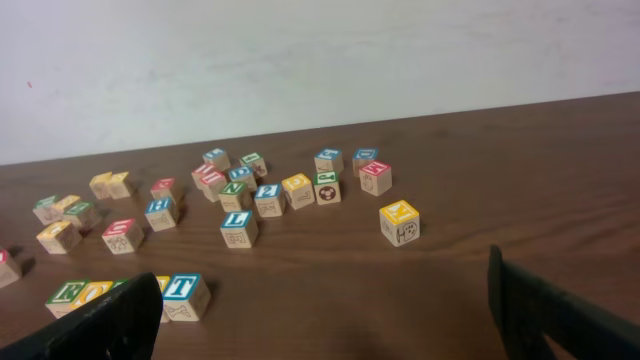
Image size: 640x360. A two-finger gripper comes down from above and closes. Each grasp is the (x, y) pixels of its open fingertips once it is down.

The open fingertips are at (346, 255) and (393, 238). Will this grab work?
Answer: No

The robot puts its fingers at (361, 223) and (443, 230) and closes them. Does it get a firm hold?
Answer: Yes

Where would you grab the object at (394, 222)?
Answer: [[377, 238], [420, 220]]

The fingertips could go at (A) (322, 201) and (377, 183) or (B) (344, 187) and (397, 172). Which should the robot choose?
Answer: B

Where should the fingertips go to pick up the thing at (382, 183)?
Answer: [[346, 181], [394, 168]]

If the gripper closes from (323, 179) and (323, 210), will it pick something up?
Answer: Yes

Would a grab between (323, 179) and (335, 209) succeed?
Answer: Yes

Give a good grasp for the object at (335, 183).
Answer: [[328, 205], [342, 183]]

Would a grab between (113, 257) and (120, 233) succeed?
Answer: Yes

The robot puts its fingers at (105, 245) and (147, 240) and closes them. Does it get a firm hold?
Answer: Yes

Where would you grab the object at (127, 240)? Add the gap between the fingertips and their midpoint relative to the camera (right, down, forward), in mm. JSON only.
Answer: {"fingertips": [[105, 247], [143, 244]], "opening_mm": 55, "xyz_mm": [-240, 84, 402]}

